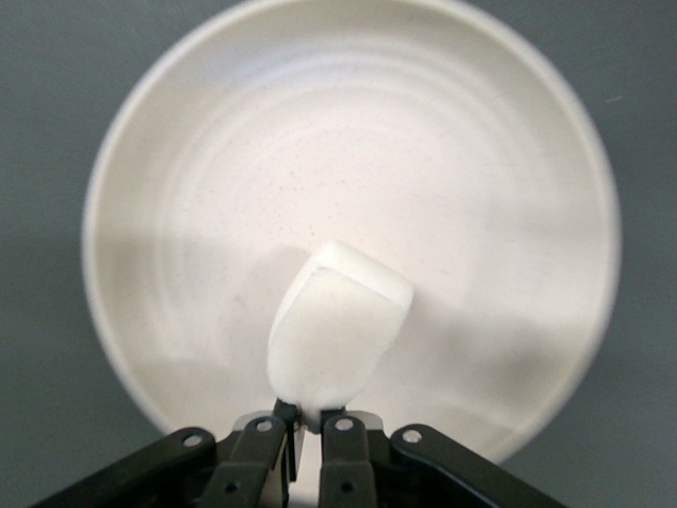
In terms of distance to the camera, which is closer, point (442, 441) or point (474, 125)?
point (442, 441)

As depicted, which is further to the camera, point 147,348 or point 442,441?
point 147,348

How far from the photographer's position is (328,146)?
170mm

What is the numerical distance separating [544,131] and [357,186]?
0.259 feet

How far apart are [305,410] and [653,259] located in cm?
16.4

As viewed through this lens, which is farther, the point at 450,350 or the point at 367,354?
the point at 450,350

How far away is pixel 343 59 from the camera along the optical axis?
16.3 centimetres

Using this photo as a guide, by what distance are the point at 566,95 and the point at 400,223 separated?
0.084m

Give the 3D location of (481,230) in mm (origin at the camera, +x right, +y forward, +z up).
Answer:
(60, 176, 12)

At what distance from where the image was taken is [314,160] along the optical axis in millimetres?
171

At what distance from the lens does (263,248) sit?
0.179 metres

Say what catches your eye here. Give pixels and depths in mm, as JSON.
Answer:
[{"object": "small off-white pillow-like bun", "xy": [336, 326], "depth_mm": 133}]

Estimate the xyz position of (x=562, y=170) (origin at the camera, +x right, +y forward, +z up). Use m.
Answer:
(0.091, 0.169, 0.036)

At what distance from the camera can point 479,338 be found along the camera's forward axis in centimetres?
18.5

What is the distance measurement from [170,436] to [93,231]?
9.9 cm

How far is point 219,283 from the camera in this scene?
0.183 m

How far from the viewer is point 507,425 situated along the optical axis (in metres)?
0.187

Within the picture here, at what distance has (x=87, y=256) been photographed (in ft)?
0.574
